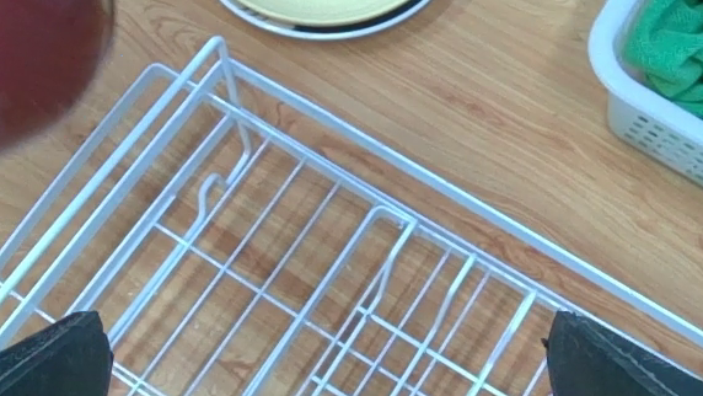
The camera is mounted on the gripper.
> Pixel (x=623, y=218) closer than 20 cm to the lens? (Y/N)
N.
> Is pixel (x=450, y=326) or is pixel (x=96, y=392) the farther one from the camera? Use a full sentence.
When pixel (x=450, y=326) and pixel (x=96, y=392) are compared by camera distance, the farther is pixel (x=450, y=326).
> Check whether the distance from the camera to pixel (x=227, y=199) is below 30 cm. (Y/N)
N.
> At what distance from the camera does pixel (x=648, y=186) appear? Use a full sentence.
Pixel (x=648, y=186) appears at a camera distance of 54.0 cm.
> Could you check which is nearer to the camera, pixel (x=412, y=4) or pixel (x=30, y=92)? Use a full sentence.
Measured from the camera, the closer of pixel (x=412, y=4) and pixel (x=30, y=92) is pixel (x=30, y=92).
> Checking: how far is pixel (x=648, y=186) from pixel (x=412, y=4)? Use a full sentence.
The vector from pixel (x=648, y=186) to pixel (x=412, y=4) has a length of 20.4 cm.
